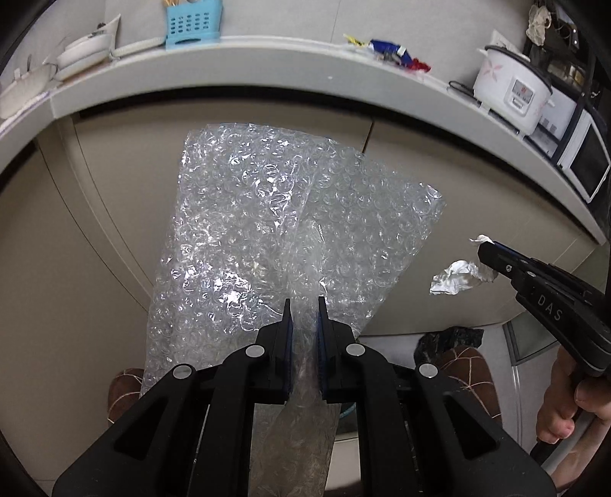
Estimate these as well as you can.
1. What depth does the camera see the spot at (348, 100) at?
about 207 mm
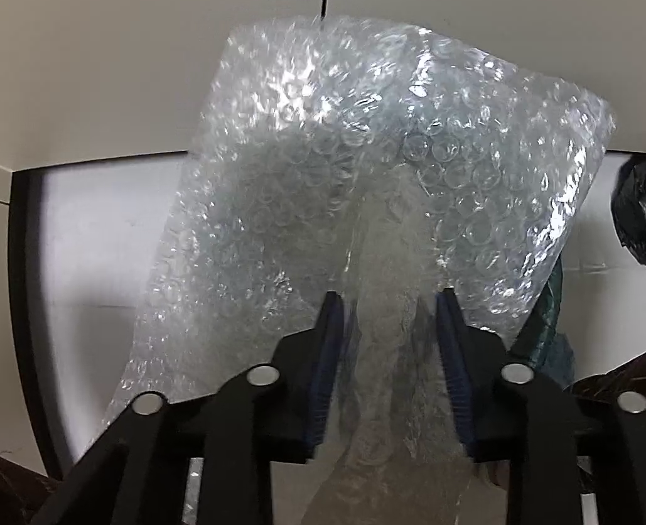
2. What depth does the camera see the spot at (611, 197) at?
about 537 mm
